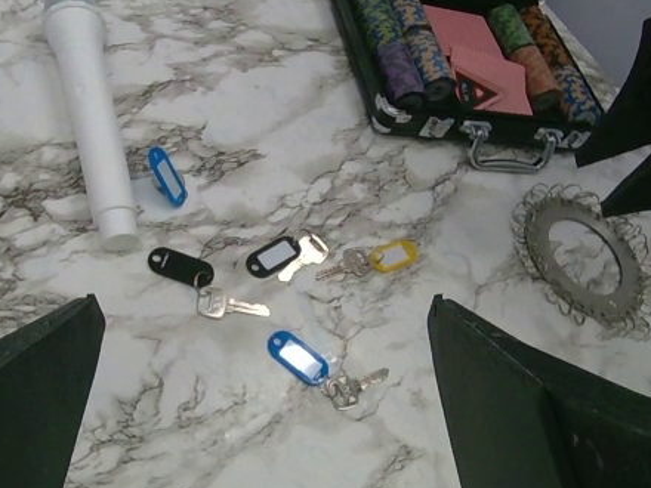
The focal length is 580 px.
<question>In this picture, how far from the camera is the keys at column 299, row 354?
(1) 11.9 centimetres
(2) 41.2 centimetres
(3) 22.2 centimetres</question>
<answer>2</answer>
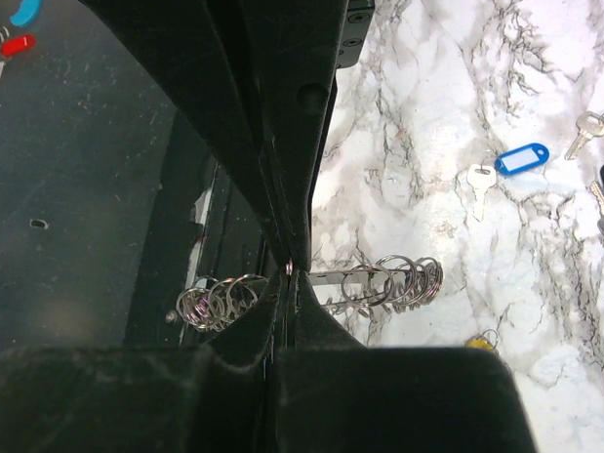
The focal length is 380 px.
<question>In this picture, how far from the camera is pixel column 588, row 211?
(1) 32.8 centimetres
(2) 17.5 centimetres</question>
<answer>1</answer>
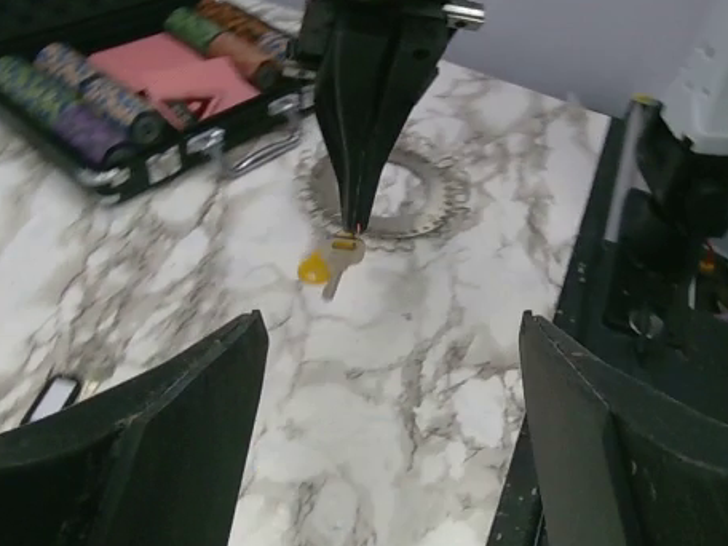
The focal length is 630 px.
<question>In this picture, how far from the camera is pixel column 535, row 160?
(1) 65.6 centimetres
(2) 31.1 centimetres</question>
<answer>1</answer>
